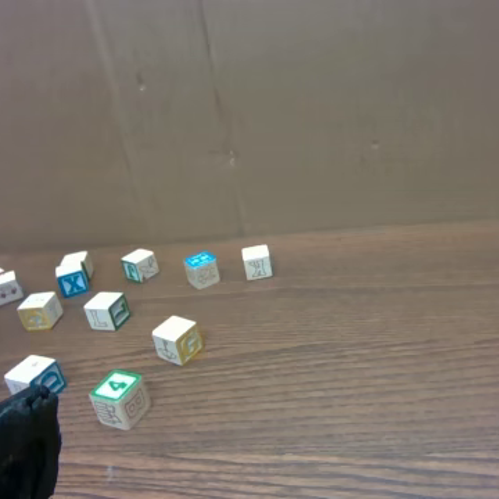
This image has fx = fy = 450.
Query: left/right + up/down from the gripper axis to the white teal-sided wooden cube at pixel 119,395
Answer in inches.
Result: left: 5.1 inches; down: 6.6 inches
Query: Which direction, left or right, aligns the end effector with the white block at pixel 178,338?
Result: left
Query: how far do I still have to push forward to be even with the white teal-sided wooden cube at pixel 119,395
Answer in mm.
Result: 186 millimeters
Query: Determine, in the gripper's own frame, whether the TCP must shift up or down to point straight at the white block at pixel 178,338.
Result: down
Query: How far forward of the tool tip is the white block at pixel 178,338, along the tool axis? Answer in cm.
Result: 25.4 centimeters
